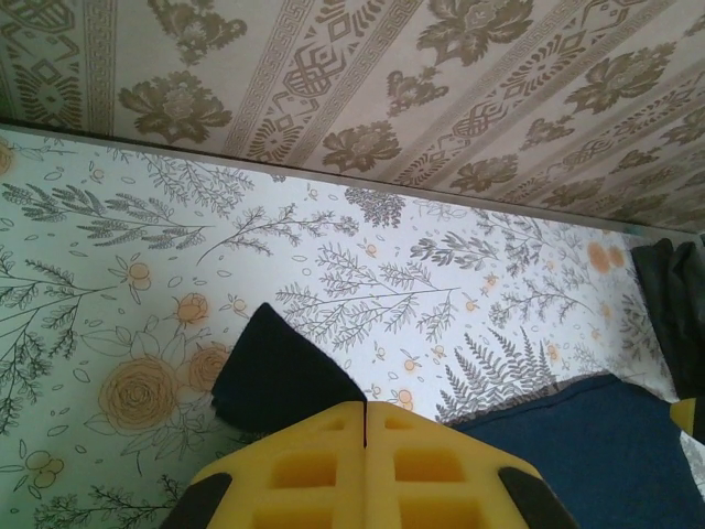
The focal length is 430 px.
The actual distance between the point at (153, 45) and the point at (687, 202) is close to 0.647 m.
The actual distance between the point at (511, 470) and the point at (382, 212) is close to 0.315 m.
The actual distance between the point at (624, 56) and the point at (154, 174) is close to 0.324 m.
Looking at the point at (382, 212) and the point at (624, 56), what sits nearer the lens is the point at (624, 56).
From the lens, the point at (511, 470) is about 0.063 m away.
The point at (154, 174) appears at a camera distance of 0.283 m.
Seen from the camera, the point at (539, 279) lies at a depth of 0.442 m.
